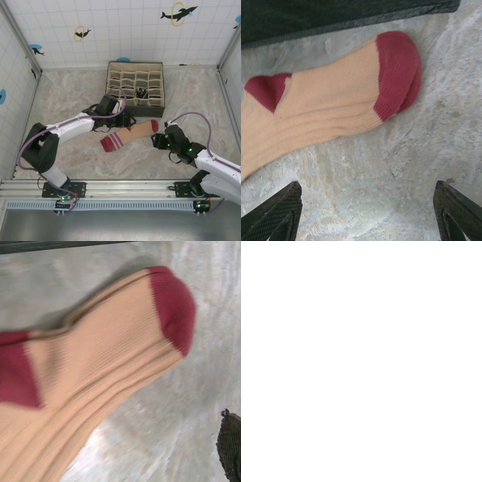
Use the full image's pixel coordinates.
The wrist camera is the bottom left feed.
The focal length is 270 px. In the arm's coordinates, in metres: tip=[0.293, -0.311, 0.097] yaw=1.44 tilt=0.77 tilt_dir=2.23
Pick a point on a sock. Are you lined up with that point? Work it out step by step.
Sock: at (76, 377)
Going straight down, the gripper lands at: (24, 399)
Offset right in the image ≈ 0.040 m
Offset up in the image ≈ 0.008 m
Image right, in the arm's axes = (cos(yaw), sin(yaw)) = (cos(1.44), sin(1.44)) = (0.130, 0.991)
Image up, in the arm's axes = (-sin(yaw), cos(yaw)) = (-0.991, 0.130)
Move = offset right × image right + offset up × image up = 0.040 × (0.130, 0.991) + 0.008 × (-0.991, 0.130) = (-0.003, 0.041) m
New position = tip + move = (0.293, -0.311) + (-0.003, 0.041) = (0.290, -0.270) m
Distance to move = √((-0.003)² + 0.041²) = 0.041 m
Lined up (within 0.02 m)? 0.041 ≥ 0.02, so no
